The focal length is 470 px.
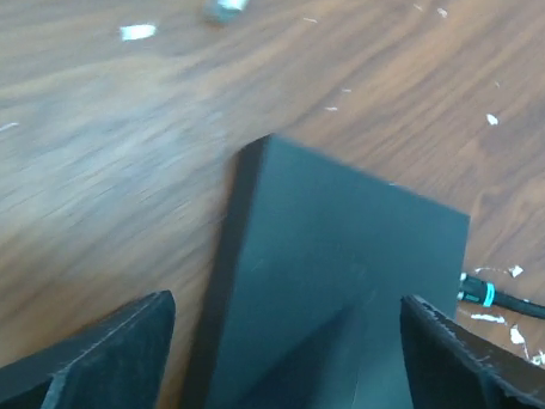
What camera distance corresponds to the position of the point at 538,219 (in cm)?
25.6

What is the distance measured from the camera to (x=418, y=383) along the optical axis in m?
0.115

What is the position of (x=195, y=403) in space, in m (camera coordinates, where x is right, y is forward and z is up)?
(-0.024, 0.146, -0.063)

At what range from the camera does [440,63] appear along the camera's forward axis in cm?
23.1

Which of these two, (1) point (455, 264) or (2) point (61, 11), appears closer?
(2) point (61, 11)

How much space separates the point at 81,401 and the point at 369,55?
18.0 centimetres

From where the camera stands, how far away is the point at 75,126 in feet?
0.508

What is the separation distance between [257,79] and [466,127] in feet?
0.387

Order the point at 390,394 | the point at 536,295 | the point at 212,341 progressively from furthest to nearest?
the point at 536,295 > the point at 390,394 > the point at 212,341

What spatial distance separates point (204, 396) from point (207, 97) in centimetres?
10.3

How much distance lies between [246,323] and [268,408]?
0.029 metres

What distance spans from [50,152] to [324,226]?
91mm

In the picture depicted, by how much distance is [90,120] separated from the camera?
15.7 cm

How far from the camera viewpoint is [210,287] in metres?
0.165

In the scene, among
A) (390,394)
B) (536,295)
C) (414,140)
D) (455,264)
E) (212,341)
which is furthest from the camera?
(536,295)

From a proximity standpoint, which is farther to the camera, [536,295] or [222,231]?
[536,295]

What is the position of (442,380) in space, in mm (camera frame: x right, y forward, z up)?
(36, 95, -38)

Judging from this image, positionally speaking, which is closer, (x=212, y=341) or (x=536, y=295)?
(x=212, y=341)

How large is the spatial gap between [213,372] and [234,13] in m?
0.129

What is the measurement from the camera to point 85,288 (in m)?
0.151

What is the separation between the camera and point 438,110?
0.227 metres

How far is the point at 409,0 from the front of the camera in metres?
0.225

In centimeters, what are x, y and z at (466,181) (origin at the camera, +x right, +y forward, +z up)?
(10.0, 23.2, 1.2)
